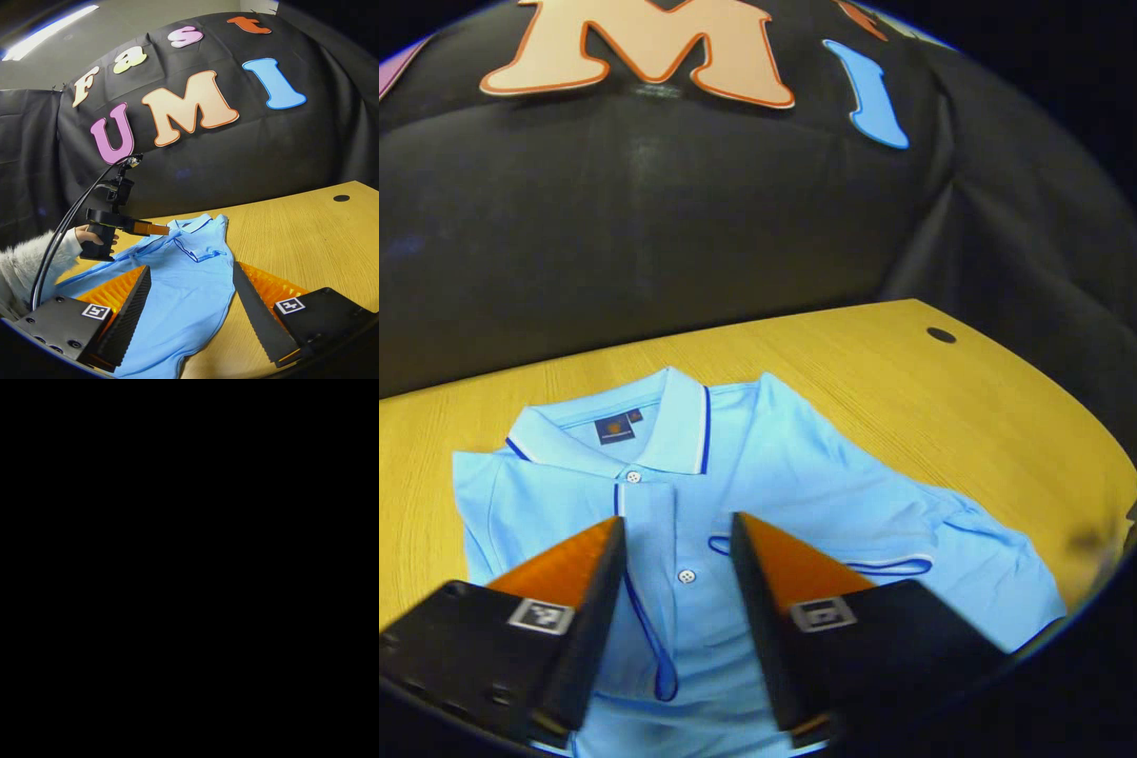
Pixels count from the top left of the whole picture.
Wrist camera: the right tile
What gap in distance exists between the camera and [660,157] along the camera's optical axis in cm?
24.4

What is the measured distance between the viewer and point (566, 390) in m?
0.28

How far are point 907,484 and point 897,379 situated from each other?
0.529ft

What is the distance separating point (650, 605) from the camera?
125mm

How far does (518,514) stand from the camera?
0.514 feet

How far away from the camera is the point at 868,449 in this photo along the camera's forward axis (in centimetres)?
24.7

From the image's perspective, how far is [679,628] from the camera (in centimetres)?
12.0

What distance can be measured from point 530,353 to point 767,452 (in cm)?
27.0

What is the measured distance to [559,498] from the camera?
174 millimetres

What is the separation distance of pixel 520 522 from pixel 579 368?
0.21 metres

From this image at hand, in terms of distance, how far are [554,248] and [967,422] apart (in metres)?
0.43

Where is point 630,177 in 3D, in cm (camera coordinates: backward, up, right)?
(-24.2, 21.3, -10.3)

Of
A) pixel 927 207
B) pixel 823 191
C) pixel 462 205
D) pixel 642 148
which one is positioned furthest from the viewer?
pixel 927 207

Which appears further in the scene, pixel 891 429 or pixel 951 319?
pixel 951 319

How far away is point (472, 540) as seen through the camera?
12.8cm

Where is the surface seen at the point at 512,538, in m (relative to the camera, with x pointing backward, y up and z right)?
(-0.140, -0.111, -0.139)

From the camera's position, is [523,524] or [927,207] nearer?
[523,524]

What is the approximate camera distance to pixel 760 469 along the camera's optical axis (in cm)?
21.6

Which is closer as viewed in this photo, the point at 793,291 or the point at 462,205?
the point at 462,205

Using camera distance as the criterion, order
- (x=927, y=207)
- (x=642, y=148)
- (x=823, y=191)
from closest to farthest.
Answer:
(x=642, y=148) → (x=823, y=191) → (x=927, y=207)

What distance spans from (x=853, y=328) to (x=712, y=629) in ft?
1.36

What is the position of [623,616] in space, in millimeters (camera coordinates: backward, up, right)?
(-111, -127, -54)

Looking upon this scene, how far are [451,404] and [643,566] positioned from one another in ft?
0.92
